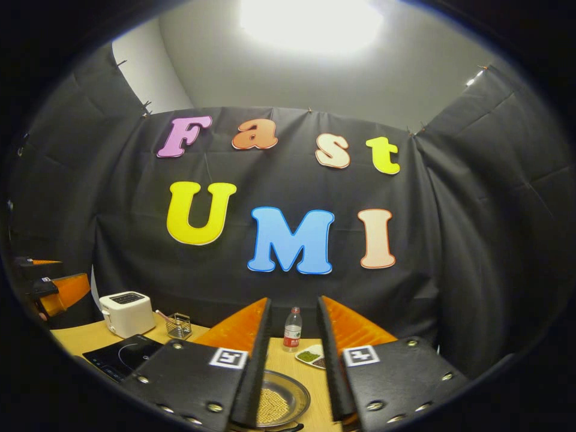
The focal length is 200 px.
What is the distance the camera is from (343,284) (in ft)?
2.41

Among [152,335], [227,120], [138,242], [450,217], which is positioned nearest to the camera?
[152,335]

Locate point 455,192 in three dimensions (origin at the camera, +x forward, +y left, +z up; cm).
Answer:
(63.1, -76.8, 12.8)

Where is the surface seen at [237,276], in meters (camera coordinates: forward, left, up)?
(0.749, 0.213, -0.285)

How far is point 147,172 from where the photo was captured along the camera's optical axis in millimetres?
800

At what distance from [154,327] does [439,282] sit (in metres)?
1.25

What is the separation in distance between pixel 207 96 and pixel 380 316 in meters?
3.03

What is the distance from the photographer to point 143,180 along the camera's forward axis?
0.79 m

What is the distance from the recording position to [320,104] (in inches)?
79.31

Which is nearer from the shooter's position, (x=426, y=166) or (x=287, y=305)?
(x=287, y=305)

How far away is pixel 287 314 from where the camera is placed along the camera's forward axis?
70.9 cm

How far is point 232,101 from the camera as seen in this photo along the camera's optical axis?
2058 mm

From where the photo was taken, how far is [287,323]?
59.2cm

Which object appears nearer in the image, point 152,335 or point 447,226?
point 152,335

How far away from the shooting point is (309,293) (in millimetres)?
733

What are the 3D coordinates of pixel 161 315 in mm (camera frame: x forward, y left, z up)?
(502, 468, -412)

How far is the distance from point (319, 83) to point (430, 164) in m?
1.67

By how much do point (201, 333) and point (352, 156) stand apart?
3.888 feet

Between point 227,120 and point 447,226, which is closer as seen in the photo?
point 447,226

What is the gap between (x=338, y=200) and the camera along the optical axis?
83.9cm

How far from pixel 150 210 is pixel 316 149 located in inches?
35.53

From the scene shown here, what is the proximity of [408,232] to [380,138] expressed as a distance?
63.4cm

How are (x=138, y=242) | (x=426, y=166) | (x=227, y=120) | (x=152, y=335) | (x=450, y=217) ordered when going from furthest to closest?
(x=227, y=120) > (x=426, y=166) > (x=138, y=242) > (x=450, y=217) > (x=152, y=335)
